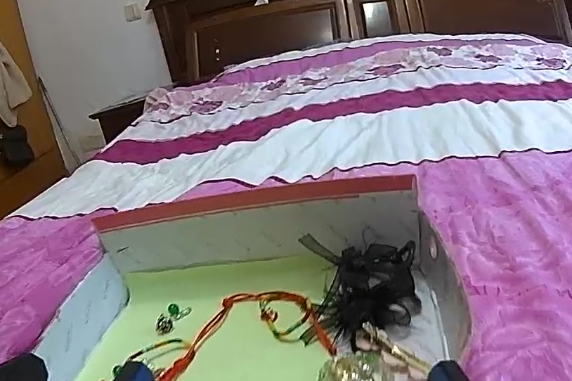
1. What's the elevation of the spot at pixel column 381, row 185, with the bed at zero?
Its height is 0.074 metres.
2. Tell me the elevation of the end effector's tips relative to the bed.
I'd estimate 0.102 metres.
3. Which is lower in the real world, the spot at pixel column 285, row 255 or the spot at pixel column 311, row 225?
It's the spot at pixel column 285, row 255.
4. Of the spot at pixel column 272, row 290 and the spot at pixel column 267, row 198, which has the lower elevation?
It's the spot at pixel column 272, row 290.
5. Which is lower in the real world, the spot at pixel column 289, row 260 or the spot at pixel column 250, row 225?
The spot at pixel column 289, row 260 is lower.
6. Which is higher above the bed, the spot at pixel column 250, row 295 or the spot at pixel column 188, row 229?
The spot at pixel column 188, row 229 is higher.
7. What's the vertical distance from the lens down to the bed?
The camera is at 0.200 metres.
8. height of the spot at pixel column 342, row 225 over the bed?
It's 0.045 metres up.
